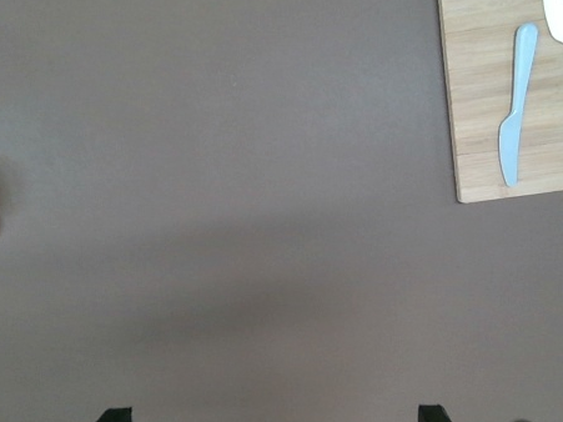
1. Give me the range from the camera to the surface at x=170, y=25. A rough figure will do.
57 centimeters.
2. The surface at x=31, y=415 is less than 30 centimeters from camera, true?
Nope.
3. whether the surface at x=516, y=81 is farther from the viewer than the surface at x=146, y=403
Nope.
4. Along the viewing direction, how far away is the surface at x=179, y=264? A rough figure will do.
60 centimeters.
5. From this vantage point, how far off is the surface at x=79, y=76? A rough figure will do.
59 centimeters.
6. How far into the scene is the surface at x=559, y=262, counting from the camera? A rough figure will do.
55 centimeters.
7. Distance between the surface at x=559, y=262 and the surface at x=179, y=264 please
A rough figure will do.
46 centimeters.
